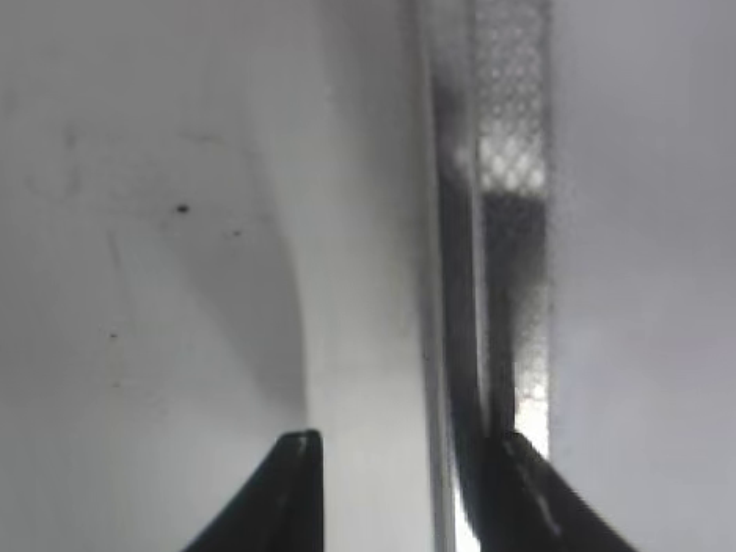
For the log: distance between the frame strip at (509, 124) and the point at (716, 435)? Use cm.
Answer: Between the frame strip at (509, 124) and the point at (716, 435), the distance is 6.5 cm.
For the log: distance between the point at (36, 512) and the point at (118, 468)? Use cm.
Answer: Between the point at (36, 512) and the point at (118, 468), the distance is 1.7 cm.
For the log: distance between the point at (298, 348) and the point at (30, 406)? Use cm.
Answer: Between the point at (298, 348) and the point at (30, 406), the distance is 4.5 cm.
For the log: distance between the point at (159, 532) and the point at (218, 85)? Use cm.
Answer: Between the point at (159, 532) and the point at (218, 85), the distance is 7.9 cm.
Depth estimate for the frame strip at (509, 124), please. Use cm.
Answer: The frame strip at (509, 124) lies at roughly 11.0 cm from the camera.
Which one is deeper in the image, the point at (218, 85) or the point at (36, 512)?
Answer: Between the point at (36, 512) and the point at (218, 85), the object deeper in the scene is the point at (36, 512).
how far away is the point at (30, 406) from the camera in this shot
Use cm.
Answer: The z-distance from the camera to the point at (30, 406) is 12.8 cm.
